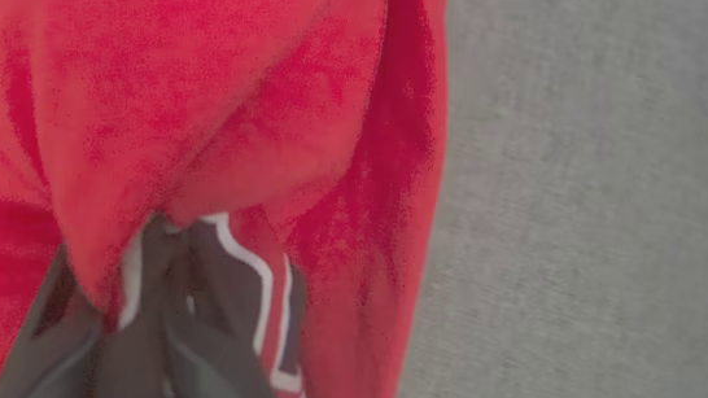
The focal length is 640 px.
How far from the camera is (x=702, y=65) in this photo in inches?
8.52

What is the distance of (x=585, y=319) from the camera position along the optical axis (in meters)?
0.186

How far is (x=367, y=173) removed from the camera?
6.42 inches

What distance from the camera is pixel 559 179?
192mm

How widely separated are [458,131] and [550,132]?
0.086 feet

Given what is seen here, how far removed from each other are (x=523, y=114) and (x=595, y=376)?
0.070m

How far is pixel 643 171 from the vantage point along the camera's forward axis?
0.202 m

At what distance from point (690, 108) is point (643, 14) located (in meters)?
0.030

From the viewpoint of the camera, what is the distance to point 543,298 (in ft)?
0.602

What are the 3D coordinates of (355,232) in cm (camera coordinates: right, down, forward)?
(0.0, 0.8, 16.4)

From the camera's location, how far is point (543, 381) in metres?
0.179

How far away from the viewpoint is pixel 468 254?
7.04 inches

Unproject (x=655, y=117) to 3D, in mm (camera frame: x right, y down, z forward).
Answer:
(82, -23, 207)

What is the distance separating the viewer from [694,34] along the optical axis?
21.8 centimetres

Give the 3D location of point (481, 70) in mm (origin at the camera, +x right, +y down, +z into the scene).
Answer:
(33, -36, 192)
